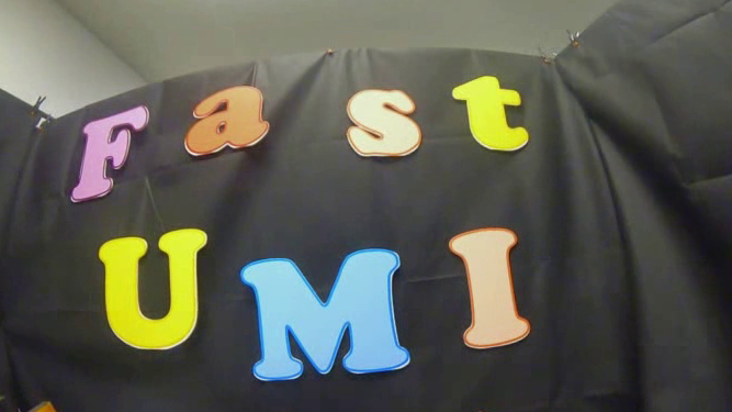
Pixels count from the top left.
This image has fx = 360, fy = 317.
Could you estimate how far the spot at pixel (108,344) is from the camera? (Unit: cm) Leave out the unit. 63.2
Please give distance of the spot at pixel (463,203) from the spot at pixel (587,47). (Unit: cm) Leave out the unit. 63.3
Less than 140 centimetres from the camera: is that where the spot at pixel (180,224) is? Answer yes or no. Yes
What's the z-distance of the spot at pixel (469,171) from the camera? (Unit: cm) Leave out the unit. 80.2
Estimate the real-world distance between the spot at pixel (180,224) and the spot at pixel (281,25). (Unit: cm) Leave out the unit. 182.2
